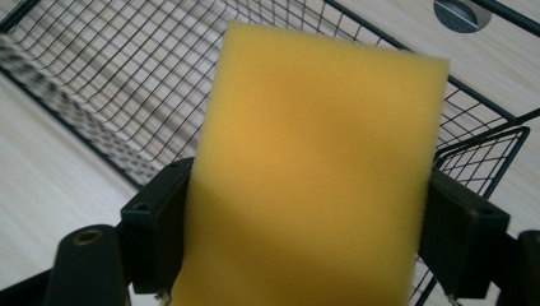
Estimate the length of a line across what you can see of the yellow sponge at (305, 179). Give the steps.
True span ≈ 6.6 cm
Edge pixels: (196, 161), (424, 200)
Apparent span = √((424 − 196)² + (200 − 161)²) = 231 px
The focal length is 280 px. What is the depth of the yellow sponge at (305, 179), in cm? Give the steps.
Depth = focal length × true span ÷ apparent span = 280 × 6.6 ÷ 231 = 8.0 cm
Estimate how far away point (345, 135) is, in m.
0.078
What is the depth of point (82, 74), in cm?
23.9
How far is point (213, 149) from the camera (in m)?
0.080
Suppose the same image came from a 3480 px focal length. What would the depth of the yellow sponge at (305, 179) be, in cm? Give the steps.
Depth = focal length × true span ÷ apparent span = 3480 × 6.6 ÷ 231 = 99.4 cm
